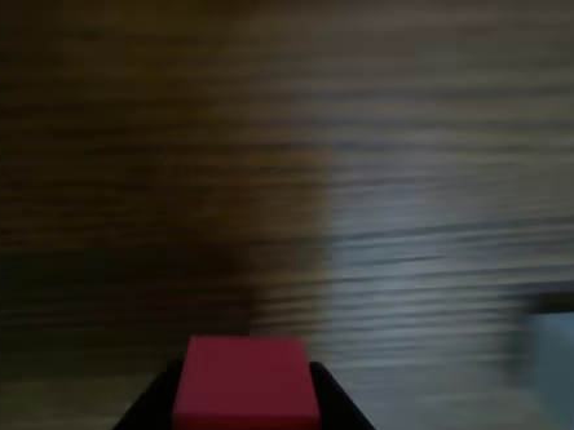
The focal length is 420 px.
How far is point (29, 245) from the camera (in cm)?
11.3
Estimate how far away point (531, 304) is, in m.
0.12
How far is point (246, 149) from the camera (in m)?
0.11
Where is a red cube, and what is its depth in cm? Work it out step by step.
Pixel: (244, 415)
Endpoints: (176, 400), (316, 400)
Size in pixels = 316 - 176 = 140 px
Physical size: about 2.5 cm
Depth = focal length * physical size / size in pixels = 420 * 2.5 / 140 = 7.5 cm
